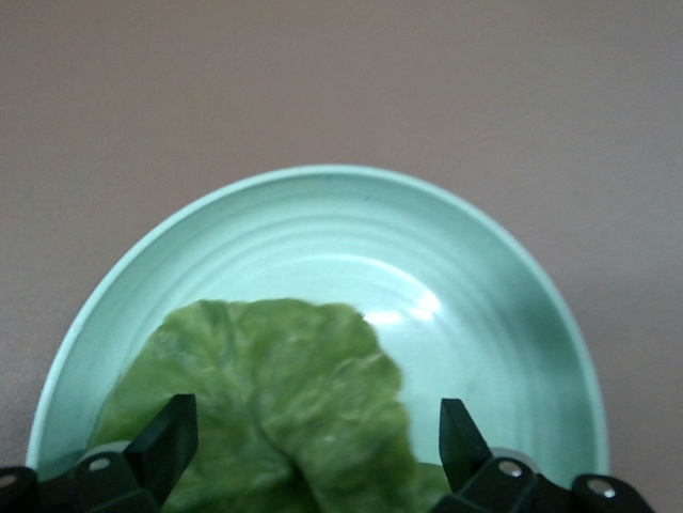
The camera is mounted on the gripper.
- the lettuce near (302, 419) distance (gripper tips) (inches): 0.6
